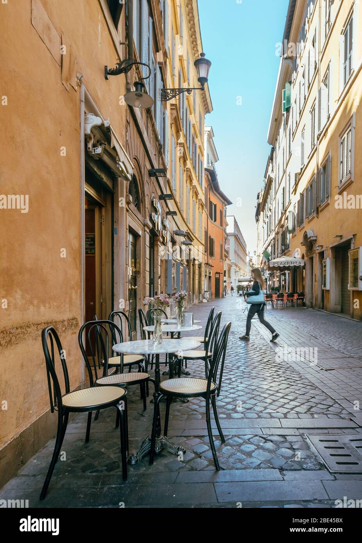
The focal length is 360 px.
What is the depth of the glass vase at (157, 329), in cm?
341.4
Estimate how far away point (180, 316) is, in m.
5.117
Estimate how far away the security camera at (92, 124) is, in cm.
411.3
